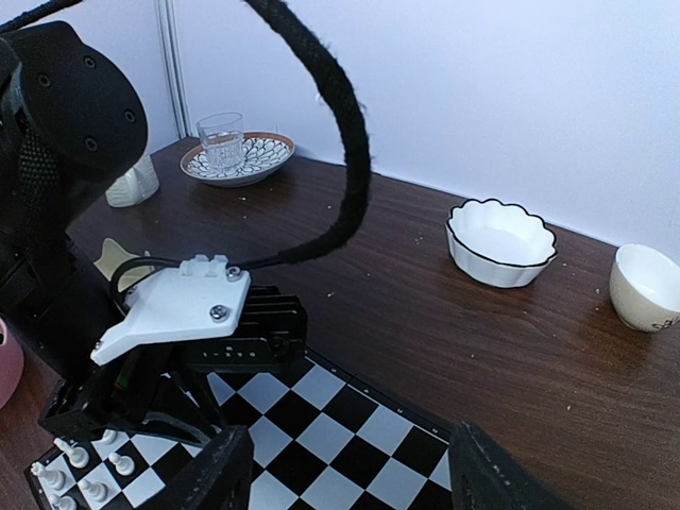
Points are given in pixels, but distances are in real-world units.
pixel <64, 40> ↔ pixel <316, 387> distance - 27.4 cm
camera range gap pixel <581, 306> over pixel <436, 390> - 7.1 cm
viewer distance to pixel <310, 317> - 35.7 cm
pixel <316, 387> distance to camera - 27.5 cm
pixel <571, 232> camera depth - 48.1 cm
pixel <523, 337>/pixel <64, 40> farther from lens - Pixel <523, 337>
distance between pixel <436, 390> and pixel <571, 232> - 36.4 cm
